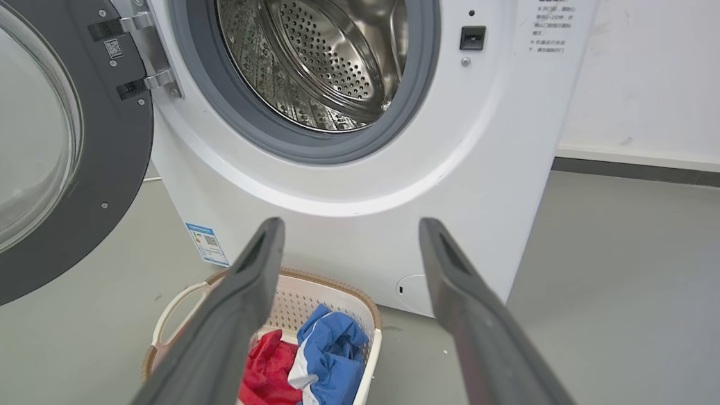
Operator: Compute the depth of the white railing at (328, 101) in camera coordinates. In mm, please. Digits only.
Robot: not in the image
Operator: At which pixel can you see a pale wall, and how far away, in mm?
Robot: (666, 66), 772 millimetres
